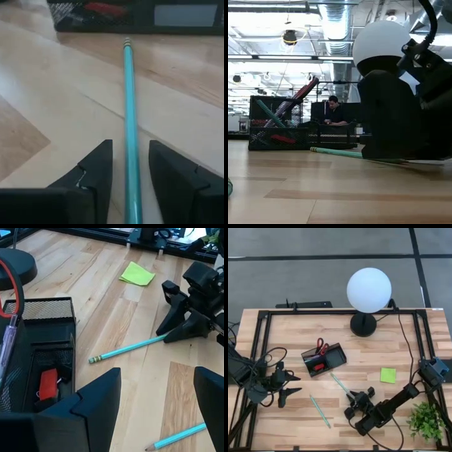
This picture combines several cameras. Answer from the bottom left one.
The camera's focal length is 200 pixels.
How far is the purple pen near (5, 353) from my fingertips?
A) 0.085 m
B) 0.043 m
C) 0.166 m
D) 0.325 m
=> C) 0.166 m
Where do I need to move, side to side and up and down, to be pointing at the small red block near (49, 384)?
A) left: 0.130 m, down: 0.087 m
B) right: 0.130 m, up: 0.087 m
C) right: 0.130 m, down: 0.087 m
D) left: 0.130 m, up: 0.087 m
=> A) left: 0.130 m, down: 0.087 m
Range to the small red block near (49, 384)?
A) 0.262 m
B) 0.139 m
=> A) 0.262 m
